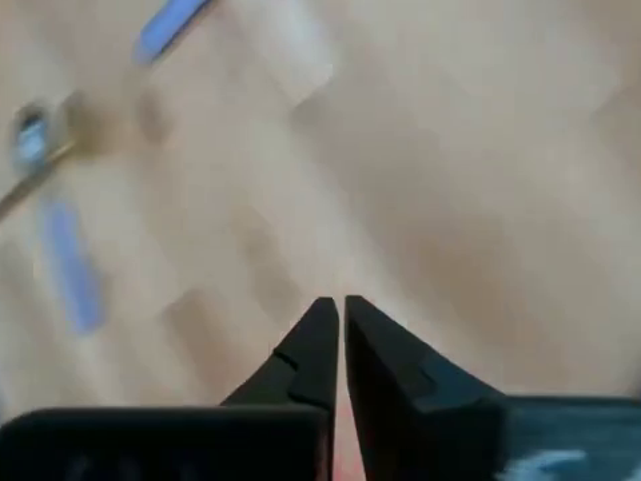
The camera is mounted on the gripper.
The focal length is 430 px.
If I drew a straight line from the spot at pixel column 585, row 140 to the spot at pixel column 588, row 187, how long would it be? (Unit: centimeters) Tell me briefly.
I get 2.0 cm.

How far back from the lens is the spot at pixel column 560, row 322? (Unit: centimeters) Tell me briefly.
It's 19.2 cm away.

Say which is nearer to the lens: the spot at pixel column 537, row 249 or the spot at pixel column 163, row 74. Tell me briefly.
Should be the spot at pixel column 537, row 249.

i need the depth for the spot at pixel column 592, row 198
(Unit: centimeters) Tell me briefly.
Estimated at 18.7 cm.

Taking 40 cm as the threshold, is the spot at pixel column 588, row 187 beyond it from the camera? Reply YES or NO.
NO

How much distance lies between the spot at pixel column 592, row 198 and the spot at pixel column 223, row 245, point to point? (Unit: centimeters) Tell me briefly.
roughly 18.1 cm

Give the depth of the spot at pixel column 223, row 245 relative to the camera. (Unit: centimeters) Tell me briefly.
That's 24.7 cm.

